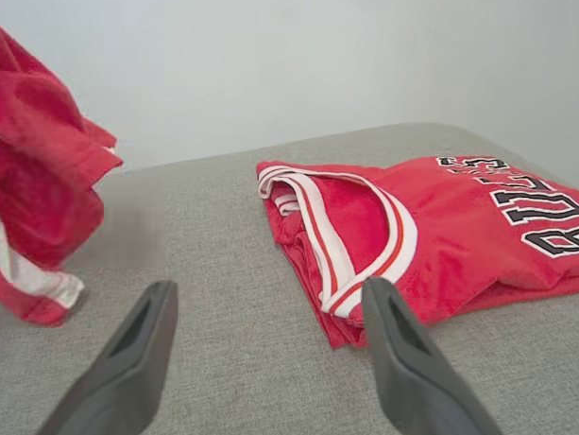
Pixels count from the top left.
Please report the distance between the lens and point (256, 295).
Measured from the camera, point (256, 295) is 27.1 cm away.

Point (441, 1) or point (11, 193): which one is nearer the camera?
Of point (441, 1) and point (11, 193), nearest the camera position is point (11, 193).

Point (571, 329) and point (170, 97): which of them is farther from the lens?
Of point (571, 329) and point (170, 97), the one sitting further away is point (170, 97).

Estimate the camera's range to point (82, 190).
The camera sees point (82, 190) at a depth of 24.5 cm.

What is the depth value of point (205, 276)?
Relative to the camera, point (205, 276) sits at a depth of 29.1 cm.

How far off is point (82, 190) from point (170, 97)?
Measured in 3D, the distance from point (170, 97) to point (82, 190) is 41.4 cm.

